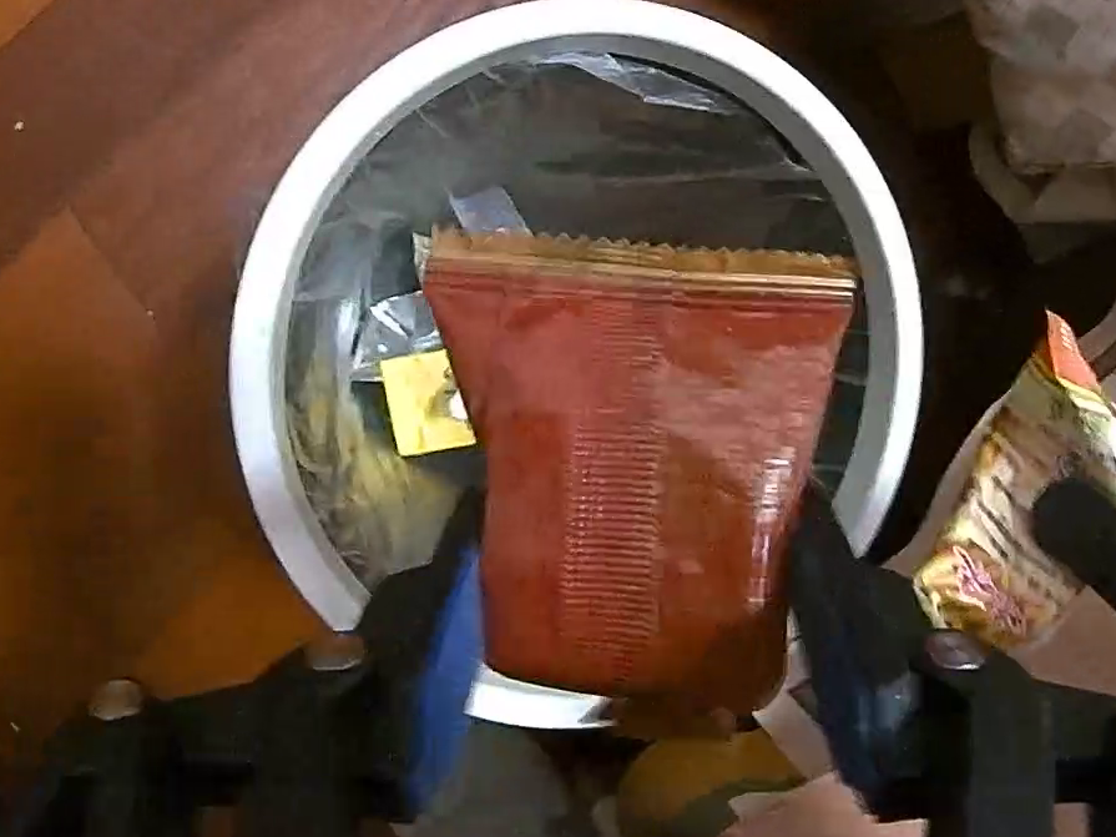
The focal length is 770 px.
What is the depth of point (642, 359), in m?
0.111
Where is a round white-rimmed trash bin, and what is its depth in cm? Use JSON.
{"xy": [642, 30], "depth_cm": 24.5}
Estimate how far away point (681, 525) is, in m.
0.105
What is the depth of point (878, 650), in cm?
8.1
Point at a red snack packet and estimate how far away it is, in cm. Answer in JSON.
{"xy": [642, 391], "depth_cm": 11.0}
